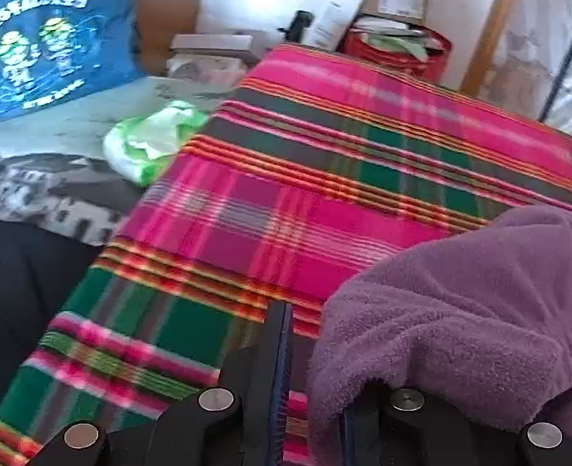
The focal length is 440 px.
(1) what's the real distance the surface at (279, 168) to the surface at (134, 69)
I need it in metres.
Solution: 0.435 metres
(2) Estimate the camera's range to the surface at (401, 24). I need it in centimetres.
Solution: 113.5 centimetres
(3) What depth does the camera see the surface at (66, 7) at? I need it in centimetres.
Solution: 50.4 centimetres
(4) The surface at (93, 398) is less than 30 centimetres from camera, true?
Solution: yep
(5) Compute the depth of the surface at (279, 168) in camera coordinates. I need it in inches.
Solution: 14.2 inches
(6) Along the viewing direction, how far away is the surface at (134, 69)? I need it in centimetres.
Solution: 65.3 centimetres
